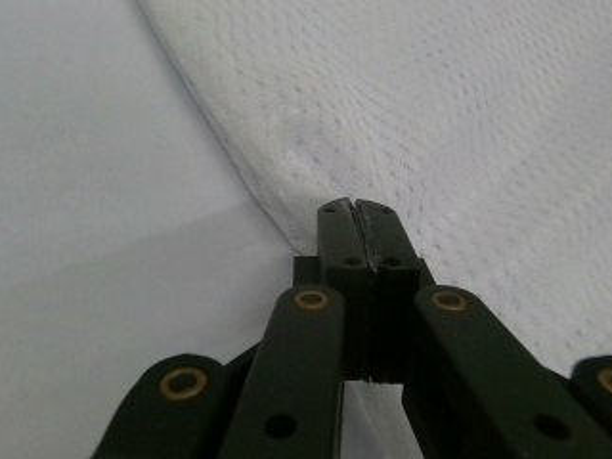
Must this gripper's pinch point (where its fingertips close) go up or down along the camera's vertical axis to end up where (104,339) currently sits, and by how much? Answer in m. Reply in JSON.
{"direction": "down", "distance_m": 0.028}

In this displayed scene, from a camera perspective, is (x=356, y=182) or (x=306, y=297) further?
(x=356, y=182)

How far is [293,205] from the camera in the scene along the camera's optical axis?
12.3 centimetres

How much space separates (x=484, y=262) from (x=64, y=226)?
13.3cm

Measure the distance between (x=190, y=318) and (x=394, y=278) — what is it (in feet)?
0.213

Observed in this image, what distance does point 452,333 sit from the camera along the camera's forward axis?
2.53 inches

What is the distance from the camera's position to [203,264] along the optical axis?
4.92 inches

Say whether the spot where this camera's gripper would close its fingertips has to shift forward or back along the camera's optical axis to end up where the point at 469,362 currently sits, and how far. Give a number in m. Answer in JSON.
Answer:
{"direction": "back", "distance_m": 0.053}

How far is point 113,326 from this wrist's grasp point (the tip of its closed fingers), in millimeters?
68

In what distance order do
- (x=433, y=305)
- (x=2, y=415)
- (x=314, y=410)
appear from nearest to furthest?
(x=314, y=410), (x=433, y=305), (x=2, y=415)

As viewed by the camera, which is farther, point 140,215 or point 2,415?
point 140,215

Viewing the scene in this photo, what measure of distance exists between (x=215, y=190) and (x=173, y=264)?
1.04 inches

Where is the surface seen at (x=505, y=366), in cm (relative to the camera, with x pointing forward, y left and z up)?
(5.7, -2.8, -1.9)

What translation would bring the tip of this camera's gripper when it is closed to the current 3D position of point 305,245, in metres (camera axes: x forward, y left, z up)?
(0.008, 0.012, -0.003)

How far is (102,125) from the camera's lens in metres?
0.133

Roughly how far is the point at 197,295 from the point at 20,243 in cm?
5.1

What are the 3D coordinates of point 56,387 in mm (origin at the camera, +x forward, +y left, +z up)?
(105, 63, -40)

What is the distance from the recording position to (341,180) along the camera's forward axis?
133mm

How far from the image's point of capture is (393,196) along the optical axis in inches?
5.45

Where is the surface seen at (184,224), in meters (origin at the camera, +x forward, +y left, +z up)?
(0.129, 0.038, 0.001)

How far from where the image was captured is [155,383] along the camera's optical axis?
0.057 m

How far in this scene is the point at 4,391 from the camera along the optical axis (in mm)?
102

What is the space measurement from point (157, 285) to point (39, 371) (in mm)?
35

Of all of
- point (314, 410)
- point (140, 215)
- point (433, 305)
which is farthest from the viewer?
point (140, 215)

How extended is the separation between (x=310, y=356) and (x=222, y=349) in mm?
63

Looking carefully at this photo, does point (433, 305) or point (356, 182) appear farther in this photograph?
point (356, 182)

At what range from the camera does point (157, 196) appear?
5.13 inches
